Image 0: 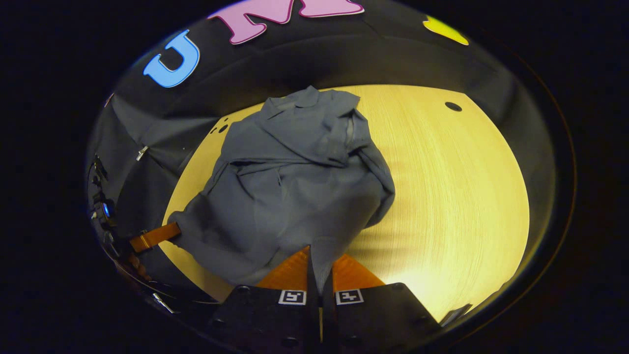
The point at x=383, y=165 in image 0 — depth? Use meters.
~0.240 metres
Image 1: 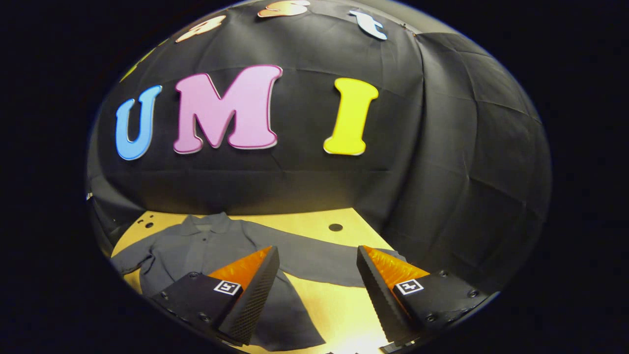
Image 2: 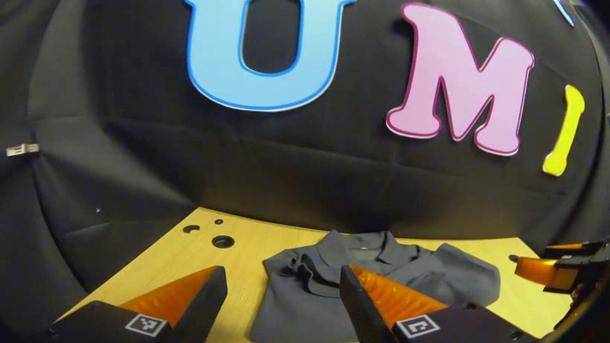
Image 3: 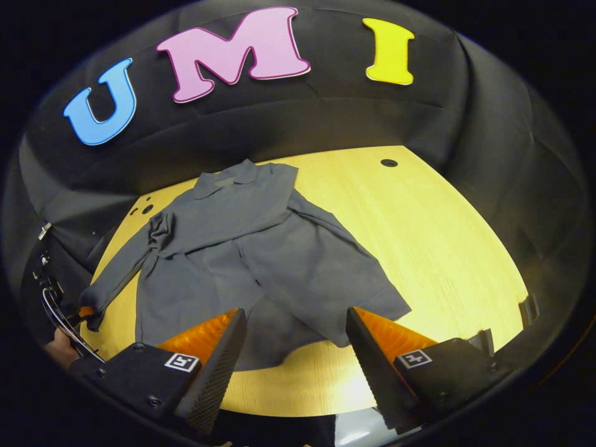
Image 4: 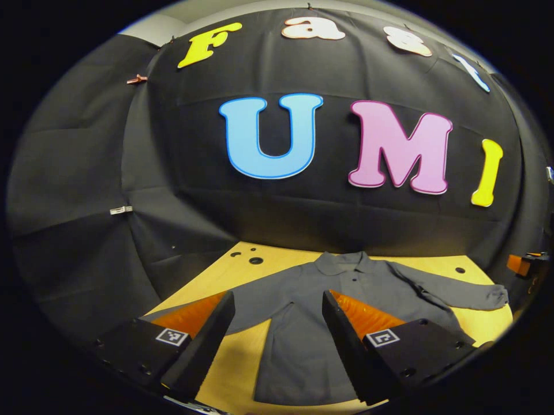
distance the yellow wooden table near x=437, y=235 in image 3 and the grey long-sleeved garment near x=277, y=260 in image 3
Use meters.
~0.318 metres
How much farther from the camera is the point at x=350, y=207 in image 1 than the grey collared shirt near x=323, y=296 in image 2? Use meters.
0.384 metres
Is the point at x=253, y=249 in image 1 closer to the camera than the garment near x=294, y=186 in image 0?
No
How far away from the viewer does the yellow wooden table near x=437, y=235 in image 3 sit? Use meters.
~0.326 metres
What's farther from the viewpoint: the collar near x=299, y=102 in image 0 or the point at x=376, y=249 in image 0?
The collar near x=299, y=102 in image 0
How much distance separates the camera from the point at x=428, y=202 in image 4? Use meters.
~0.460 metres
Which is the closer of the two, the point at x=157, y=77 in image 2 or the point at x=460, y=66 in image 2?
The point at x=460, y=66 in image 2
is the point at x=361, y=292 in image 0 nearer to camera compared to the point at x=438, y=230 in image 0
Yes
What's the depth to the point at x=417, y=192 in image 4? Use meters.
~0.462 metres
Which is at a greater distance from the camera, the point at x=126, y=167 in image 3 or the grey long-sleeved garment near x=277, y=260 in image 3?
The point at x=126, y=167 in image 3
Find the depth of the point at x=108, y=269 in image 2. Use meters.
~0.472 metres
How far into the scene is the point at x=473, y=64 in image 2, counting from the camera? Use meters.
~0.328 metres
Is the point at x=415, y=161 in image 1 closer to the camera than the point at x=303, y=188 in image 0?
No
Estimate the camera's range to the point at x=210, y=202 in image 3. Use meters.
~0.516 metres
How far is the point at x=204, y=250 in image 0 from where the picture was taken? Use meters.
~0.223 metres
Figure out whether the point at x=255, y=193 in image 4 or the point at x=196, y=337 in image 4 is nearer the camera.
The point at x=196, y=337 in image 4
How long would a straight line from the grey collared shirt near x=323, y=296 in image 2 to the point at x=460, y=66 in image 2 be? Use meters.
~0.530 metres
